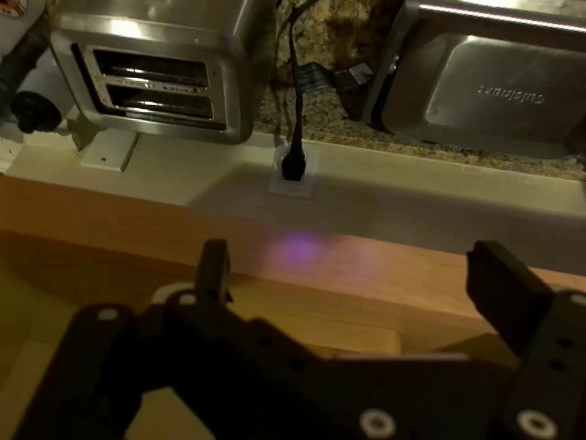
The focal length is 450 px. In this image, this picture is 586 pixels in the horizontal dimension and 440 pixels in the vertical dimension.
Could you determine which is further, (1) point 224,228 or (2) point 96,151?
(2) point 96,151

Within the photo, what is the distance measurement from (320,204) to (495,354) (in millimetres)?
418

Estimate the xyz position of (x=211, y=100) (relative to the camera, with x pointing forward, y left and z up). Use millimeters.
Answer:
(593, 109, 160)

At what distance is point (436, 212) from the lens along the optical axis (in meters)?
0.689

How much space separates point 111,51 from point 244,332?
0.553m

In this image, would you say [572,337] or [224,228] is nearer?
[572,337]

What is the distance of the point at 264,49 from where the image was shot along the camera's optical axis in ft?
2.093

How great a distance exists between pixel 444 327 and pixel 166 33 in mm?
444

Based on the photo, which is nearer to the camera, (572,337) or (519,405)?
(519,405)

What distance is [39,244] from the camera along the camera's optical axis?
26.6cm

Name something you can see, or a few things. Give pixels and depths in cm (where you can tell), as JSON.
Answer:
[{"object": "utensil", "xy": [353, 337]}, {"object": "toaster oven", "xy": [521, 80], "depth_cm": 55.2}]

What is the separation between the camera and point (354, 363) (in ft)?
0.318

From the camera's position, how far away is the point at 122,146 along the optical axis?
2.326ft

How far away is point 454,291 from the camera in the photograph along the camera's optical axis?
273mm

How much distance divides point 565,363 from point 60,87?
2.288ft

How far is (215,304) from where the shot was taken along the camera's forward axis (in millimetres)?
113

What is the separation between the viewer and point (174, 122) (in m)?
0.631

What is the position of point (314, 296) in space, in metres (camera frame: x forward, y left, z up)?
(0.271, -0.013, -0.046)
